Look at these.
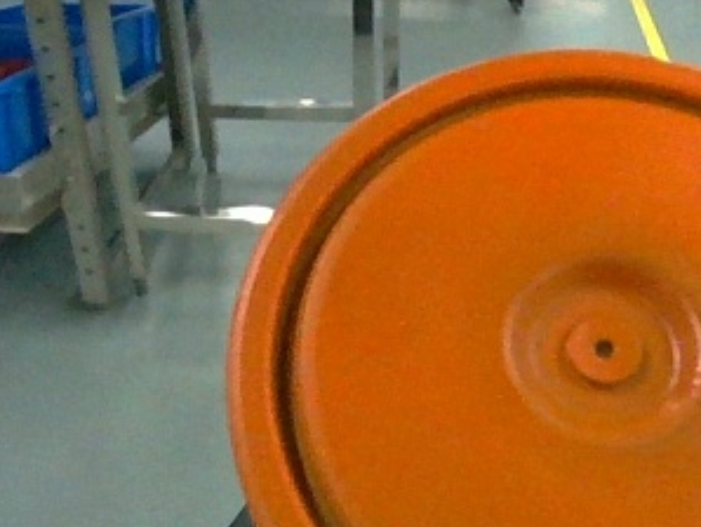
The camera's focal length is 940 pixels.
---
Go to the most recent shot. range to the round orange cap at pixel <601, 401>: 66 mm.
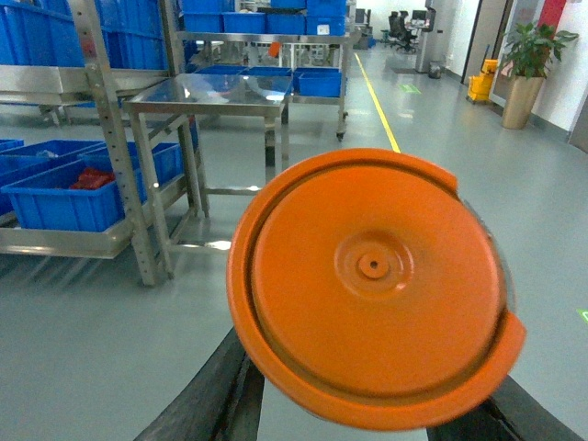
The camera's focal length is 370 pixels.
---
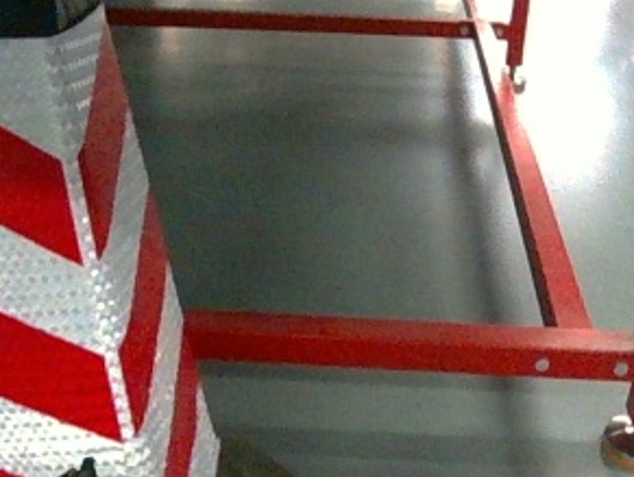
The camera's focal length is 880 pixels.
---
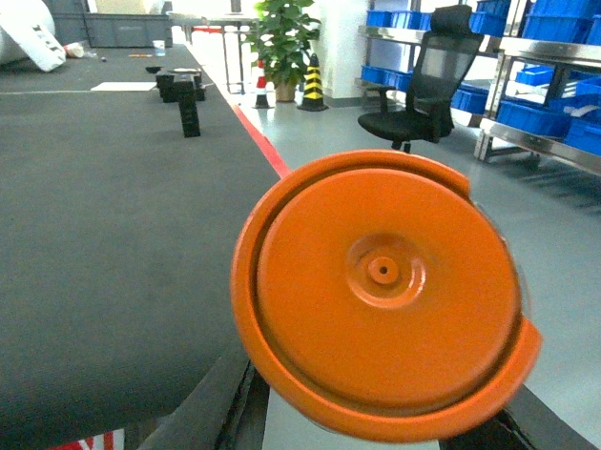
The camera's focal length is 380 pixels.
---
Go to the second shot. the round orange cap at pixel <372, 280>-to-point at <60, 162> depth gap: 1678 mm.
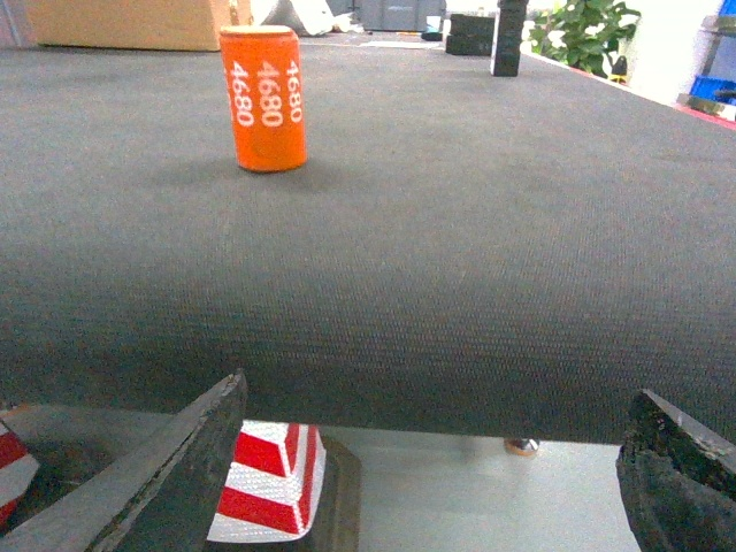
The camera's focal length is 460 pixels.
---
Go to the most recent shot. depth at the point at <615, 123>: 469 mm.
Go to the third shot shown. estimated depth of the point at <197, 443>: 749 mm.
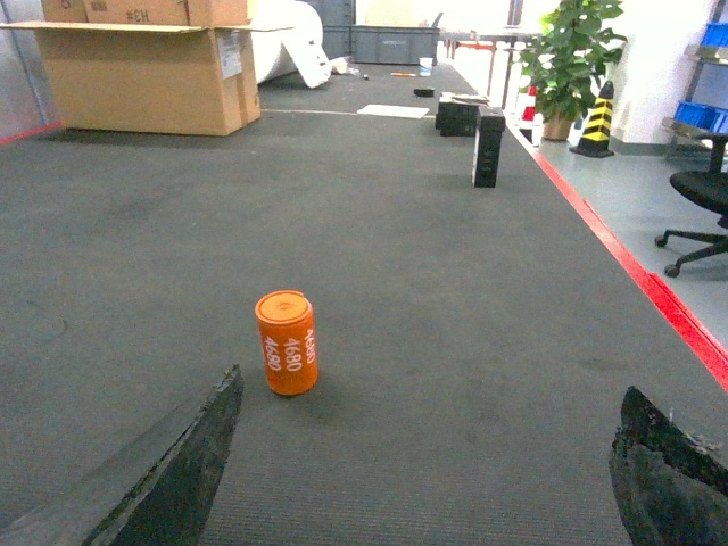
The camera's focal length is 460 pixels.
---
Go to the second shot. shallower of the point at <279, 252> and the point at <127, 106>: The point at <279, 252>.
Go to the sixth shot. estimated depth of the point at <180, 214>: 739 mm.
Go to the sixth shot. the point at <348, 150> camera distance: 1082 mm.
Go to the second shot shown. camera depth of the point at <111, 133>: 1234 mm.
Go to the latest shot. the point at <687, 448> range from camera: 76 mm.
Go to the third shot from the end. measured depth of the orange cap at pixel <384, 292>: 65 mm.
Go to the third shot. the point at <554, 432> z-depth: 988 mm.
